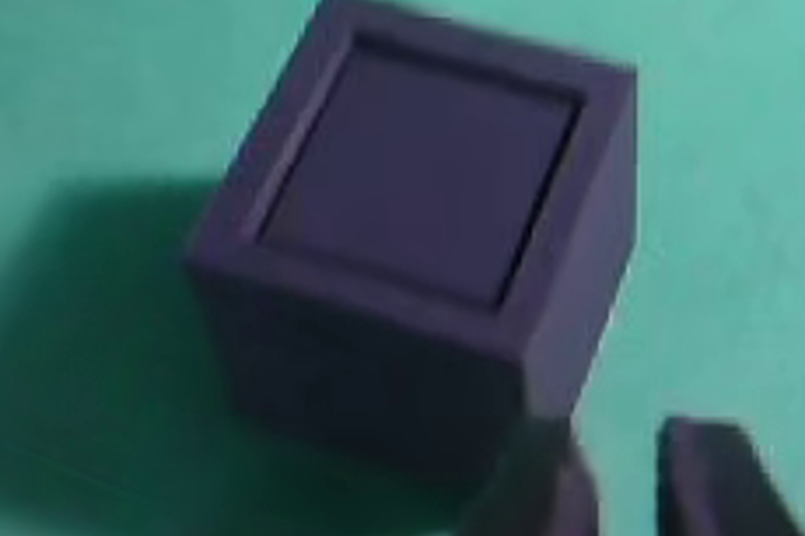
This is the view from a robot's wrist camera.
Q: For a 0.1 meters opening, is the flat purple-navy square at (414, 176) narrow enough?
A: yes
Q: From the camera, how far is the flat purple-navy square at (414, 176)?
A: 38.4 centimeters
